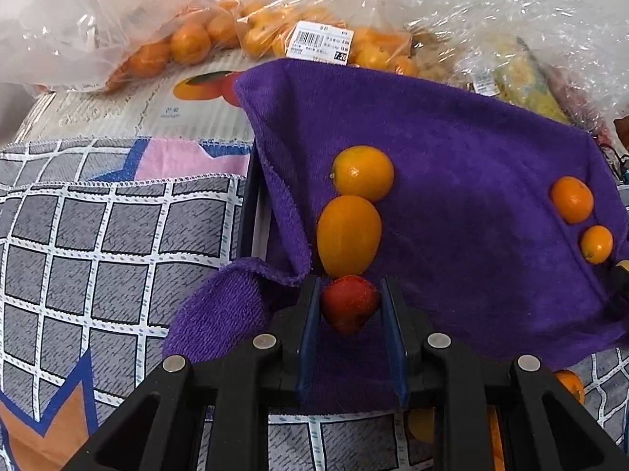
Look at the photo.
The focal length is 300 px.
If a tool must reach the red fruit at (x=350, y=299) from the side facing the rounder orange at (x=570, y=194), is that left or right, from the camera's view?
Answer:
right
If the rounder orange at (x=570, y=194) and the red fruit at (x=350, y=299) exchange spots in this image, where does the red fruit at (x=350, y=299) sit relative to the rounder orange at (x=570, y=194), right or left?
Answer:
right
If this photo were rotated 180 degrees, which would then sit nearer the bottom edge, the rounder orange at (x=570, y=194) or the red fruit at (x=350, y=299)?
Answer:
the rounder orange
